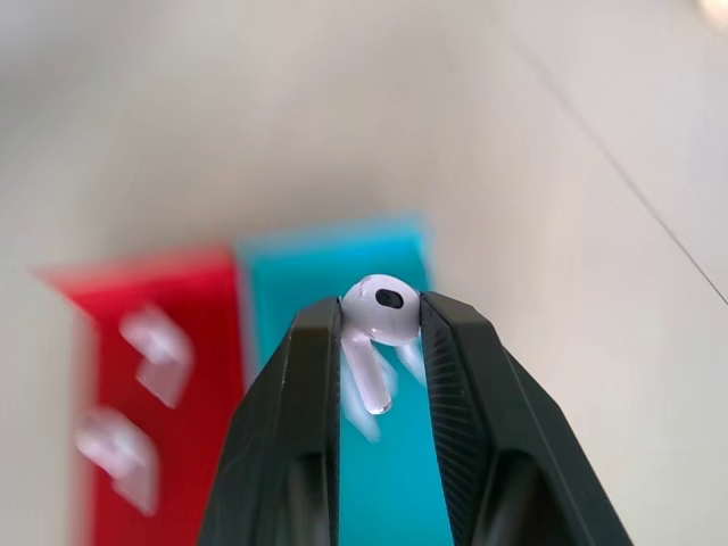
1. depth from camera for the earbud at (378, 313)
9.6 cm.
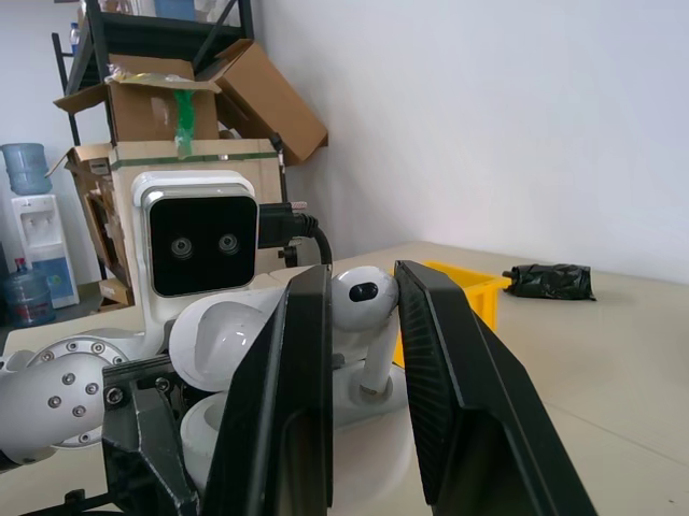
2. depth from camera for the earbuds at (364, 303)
9.1 cm.
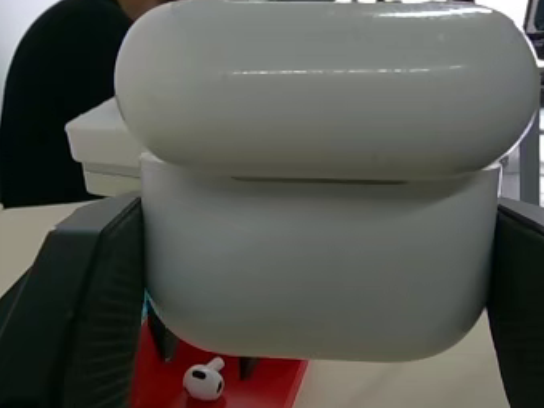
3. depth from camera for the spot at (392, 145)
7.7 cm.
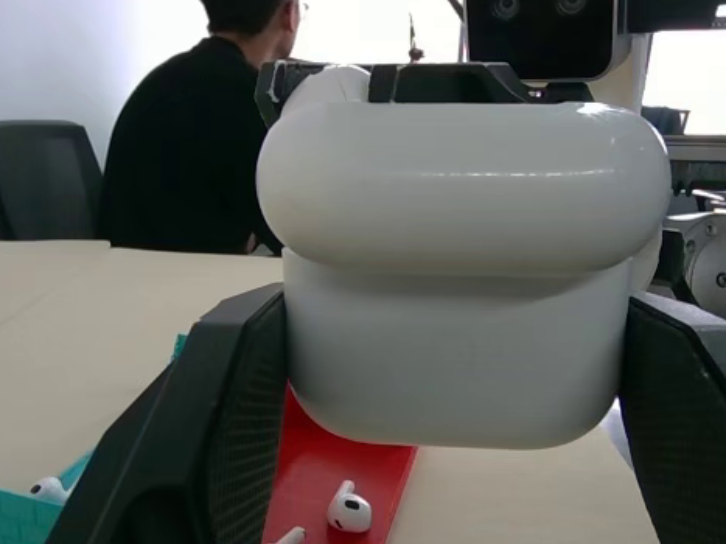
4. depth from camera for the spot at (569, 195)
7.2 cm.
